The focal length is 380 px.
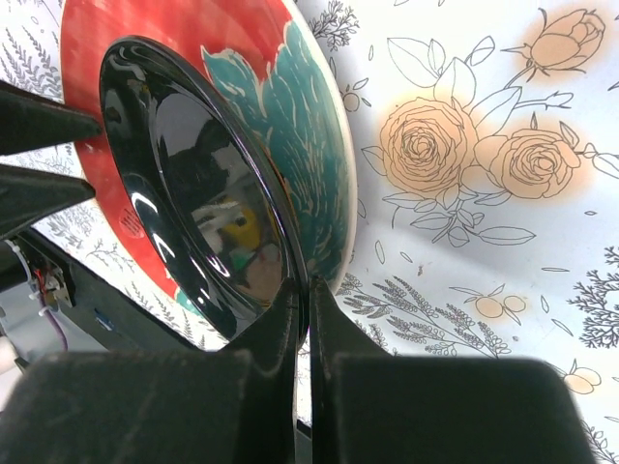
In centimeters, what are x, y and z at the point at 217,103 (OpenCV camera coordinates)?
(-2.9, -4.1, 11.8)

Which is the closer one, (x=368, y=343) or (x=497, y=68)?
(x=368, y=343)

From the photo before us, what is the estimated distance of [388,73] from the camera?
153mm

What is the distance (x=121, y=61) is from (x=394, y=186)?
4.94 inches

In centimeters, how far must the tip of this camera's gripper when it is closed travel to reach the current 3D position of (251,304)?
5.4

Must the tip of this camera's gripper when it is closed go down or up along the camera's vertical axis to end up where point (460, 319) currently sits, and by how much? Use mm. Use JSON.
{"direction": "down", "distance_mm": 21}

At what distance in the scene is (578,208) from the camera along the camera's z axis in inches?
5.33

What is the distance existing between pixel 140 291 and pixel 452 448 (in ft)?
1.23

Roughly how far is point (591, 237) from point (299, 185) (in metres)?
0.12

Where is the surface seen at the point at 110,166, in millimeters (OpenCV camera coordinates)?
(-136, -48, 258)

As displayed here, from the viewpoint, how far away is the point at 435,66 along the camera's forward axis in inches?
5.60

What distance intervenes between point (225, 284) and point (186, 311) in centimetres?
14.0

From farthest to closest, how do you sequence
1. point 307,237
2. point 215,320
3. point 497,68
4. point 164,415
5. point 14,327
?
point 14,327 > point 215,320 > point 307,237 > point 497,68 > point 164,415

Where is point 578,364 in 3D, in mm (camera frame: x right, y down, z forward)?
(113, 54, 158)

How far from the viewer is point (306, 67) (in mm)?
144

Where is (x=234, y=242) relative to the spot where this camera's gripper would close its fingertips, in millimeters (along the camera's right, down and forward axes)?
(-36, -16, 40)

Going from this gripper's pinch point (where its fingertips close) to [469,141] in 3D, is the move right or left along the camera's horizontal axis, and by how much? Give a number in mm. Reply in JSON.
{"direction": "right", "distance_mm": 63}

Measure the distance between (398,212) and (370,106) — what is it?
1.92 inches

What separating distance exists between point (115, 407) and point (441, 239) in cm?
15.8

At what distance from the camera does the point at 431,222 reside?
0.554ft

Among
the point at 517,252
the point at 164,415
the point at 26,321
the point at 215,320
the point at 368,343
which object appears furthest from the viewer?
the point at 26,321

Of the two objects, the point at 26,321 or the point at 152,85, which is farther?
the point at 26,321

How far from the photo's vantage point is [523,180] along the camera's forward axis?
14.2 centimetres

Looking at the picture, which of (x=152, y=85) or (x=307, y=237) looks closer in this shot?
(x=152, y=85)

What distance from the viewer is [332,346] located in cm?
8.1

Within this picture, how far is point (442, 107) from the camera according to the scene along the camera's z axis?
0.482ft

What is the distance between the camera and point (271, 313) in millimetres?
103
